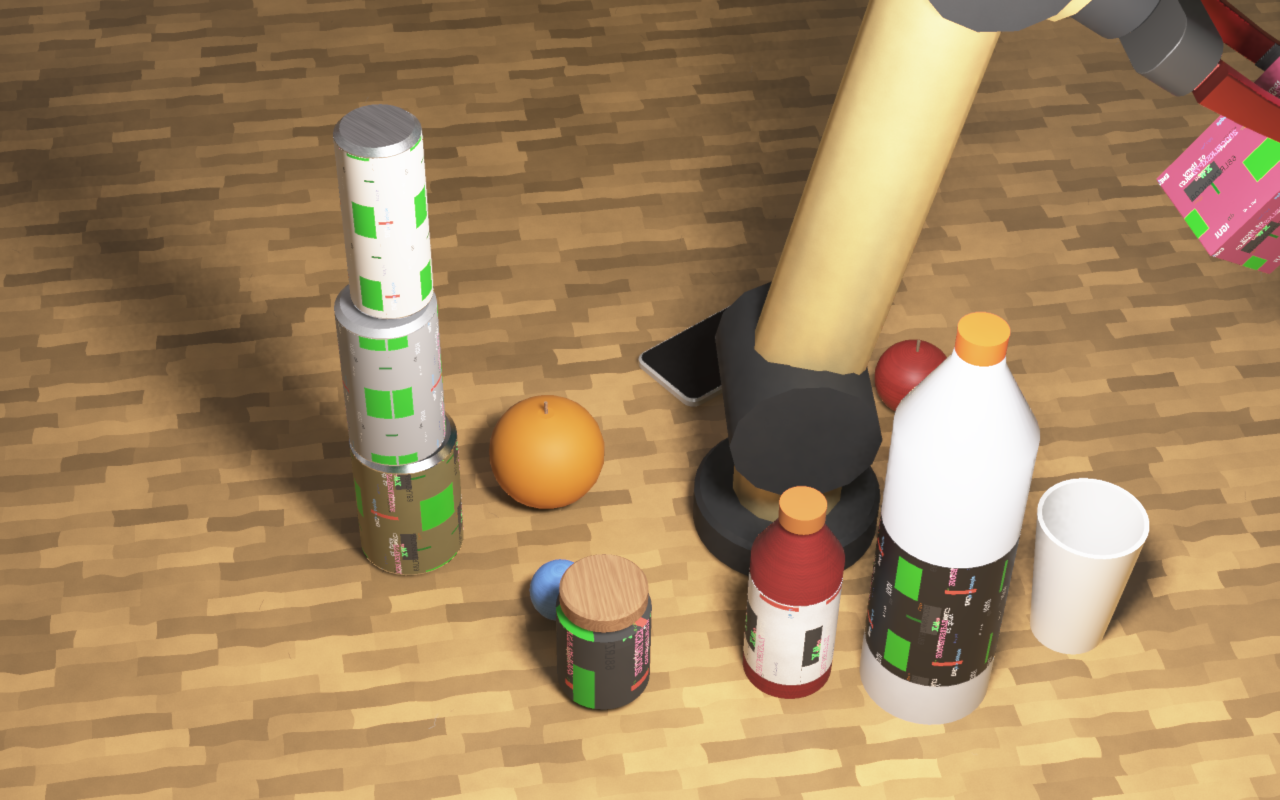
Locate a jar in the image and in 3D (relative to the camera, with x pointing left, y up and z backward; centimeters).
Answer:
(603, 631), at (2.3, -14.8, -128.6)

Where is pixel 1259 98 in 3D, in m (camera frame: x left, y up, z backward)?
(-0.357, 0.174, -1.156)

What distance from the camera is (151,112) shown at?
1.839 meters

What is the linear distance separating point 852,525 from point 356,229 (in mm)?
425

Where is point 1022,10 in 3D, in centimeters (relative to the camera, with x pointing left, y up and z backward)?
(-21.3, 21.7, -111.7)

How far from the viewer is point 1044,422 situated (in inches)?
61.20

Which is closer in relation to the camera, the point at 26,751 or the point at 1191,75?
the point at 1191,75

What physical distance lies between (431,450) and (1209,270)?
28.44 inches

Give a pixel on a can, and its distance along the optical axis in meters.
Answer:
(384, 210), 1.213 meters

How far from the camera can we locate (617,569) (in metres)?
1.309

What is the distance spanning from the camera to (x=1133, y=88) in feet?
6.204

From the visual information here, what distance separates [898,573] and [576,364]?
1.381ft

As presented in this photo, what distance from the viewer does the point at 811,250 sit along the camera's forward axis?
127.3 cm

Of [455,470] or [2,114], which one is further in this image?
[2,114]

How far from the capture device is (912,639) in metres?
1.286

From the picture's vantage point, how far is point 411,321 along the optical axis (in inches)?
50.25

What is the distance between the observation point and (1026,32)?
1.959 metres

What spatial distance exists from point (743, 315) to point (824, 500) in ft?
0.570

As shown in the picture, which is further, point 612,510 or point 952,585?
point 612,510
